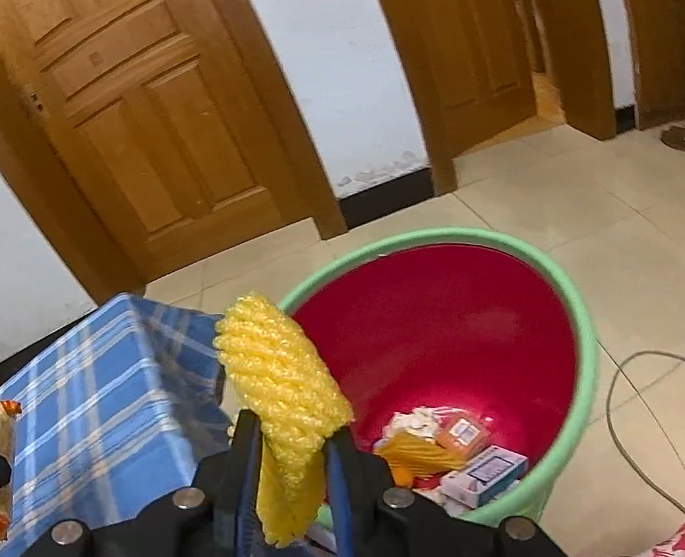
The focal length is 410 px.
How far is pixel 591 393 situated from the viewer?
7.55 inches

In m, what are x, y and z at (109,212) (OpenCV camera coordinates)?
(-0.901, -0.280, 1.392)

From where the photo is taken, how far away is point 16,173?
0.98 m

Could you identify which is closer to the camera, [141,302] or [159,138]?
[141,302]

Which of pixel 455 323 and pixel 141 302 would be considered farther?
pixel 141 302

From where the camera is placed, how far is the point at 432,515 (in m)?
0.07

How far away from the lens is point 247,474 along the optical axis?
8.1 cm

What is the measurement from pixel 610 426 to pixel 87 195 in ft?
5.83

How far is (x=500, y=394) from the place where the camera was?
0.41 metres

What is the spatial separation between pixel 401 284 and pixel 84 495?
31.0cm

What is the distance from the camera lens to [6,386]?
354 millimetres

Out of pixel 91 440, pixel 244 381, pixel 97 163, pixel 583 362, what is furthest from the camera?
pixel 97 163

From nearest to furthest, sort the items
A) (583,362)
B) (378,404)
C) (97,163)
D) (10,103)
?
1. (583,362)
2. (378,404)
3. (10,103)
4. (97,163)

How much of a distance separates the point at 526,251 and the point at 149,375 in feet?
1.00

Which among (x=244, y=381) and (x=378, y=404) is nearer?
(x=244, y=381)

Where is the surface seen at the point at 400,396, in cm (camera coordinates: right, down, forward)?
(6.7, 13.2, 44.1)

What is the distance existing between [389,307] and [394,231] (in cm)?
98.9

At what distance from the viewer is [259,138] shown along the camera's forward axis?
1.38 m

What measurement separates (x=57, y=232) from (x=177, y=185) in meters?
0.49

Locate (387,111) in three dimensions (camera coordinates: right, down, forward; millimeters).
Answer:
(157, -538, 1226)

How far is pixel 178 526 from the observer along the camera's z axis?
0.200 ft

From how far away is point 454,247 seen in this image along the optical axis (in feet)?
1.07

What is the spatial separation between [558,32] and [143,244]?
2057mm
